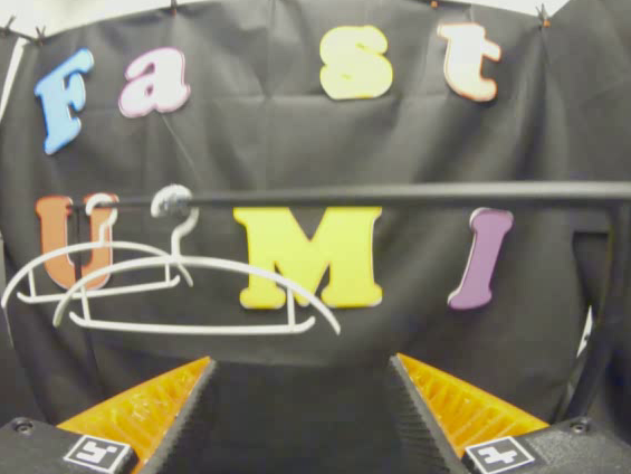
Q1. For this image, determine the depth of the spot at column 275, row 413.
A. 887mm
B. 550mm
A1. A

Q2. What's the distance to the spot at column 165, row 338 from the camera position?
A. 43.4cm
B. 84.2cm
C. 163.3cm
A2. B

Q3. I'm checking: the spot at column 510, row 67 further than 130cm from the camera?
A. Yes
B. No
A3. B

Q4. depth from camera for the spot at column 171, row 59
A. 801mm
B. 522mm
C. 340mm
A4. A

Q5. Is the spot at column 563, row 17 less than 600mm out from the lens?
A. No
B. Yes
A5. A

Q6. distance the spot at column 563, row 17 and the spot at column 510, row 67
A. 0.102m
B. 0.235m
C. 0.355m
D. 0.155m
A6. C

